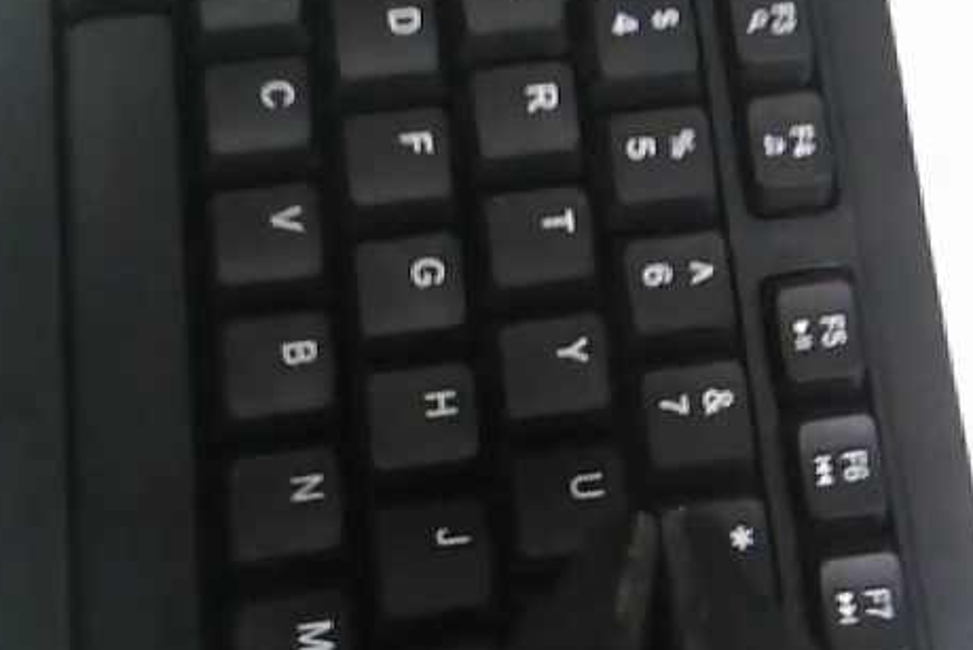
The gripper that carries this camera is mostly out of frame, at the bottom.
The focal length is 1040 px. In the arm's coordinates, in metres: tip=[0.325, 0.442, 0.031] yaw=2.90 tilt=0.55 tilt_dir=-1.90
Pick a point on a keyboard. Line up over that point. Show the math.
Keyboard: at (483, 227)
Where the gripper would land: (642, 627)
Offset right in the picture ~ -0.024 m
Offset up in the picture ~ 0.056 m
Picture right, in the arm's axes = (cos(yaw), sin(yaw)) = (cos(2.90), sin(2.90)) = (-0.971, 0.239)
Picture up, in the arm's axes = (-sin(yaw), cos(yaw)) = (-0.239, -0.971)
Move = offset right * picture right + offset up * picture up = -0.024 * (-0.971, 0.239) + 0.056 * (-0.239, -0.971) = (0.010, -0.060) m
New position = tip + move = (0.325, 0.442) + (0.010, -0.060) = (0.335, 0.382) m
Distance to move = sqrt(0.010**2 + (-0.060)**2) = 0.061 m
Lined up before moving (within 0.02 m)? 0.061 >= 0.02, so no
